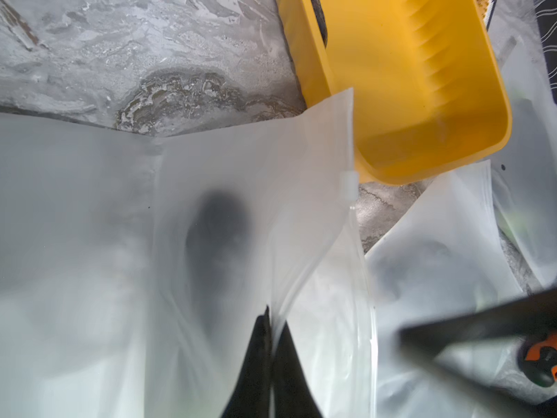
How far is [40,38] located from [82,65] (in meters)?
0.035

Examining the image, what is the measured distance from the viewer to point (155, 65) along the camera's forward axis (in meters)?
0.213

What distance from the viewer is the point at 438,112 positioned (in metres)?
0.333

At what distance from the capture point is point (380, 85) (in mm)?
307

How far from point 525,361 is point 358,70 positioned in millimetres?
437

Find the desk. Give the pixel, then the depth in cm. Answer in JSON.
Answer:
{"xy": [125, 54], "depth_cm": 20.5}

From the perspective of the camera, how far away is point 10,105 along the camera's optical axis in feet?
0.568

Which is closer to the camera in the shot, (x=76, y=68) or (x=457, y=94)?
(x=76, y=68)

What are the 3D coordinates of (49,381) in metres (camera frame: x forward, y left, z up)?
(0.168, 0.163, -0.115)

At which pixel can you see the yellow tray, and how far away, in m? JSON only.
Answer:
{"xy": [414, 90], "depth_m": 0.328}

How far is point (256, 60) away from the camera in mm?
249

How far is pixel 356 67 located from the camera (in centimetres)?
29.4

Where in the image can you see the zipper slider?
[348, 184]

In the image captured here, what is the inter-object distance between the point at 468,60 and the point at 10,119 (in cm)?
48.0

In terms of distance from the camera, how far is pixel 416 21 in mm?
329

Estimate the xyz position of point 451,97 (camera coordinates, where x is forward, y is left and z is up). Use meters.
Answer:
(0.320, -0.237, 0.144)

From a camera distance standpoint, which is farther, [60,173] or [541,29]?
[541,29]

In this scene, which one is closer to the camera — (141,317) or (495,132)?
(141,317)

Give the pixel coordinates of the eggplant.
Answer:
(219, 234)

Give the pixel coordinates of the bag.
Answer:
[233, 163]

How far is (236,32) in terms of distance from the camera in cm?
24.4

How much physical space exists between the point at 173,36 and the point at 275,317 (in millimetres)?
258
